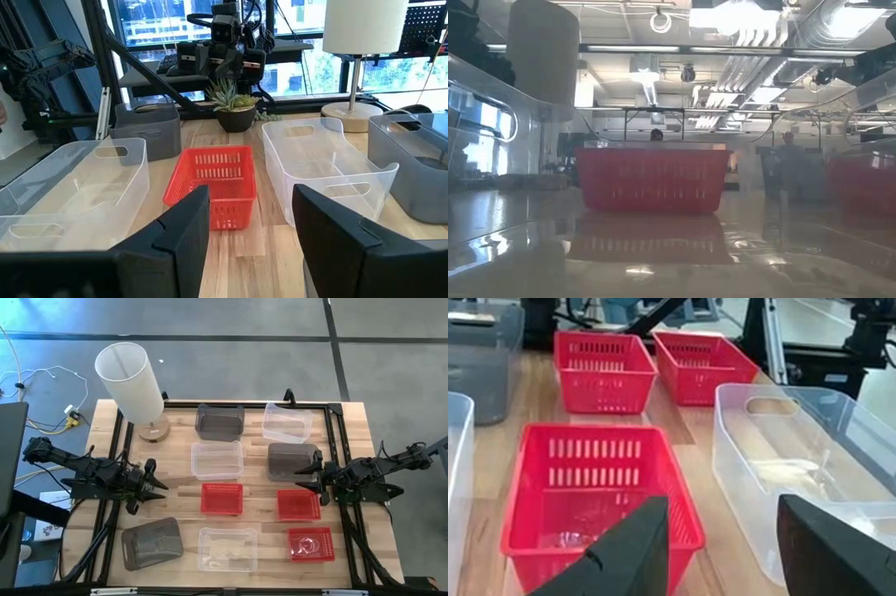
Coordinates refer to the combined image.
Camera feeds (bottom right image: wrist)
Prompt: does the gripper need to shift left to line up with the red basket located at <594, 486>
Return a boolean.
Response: true

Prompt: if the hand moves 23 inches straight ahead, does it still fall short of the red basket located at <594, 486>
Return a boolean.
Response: false

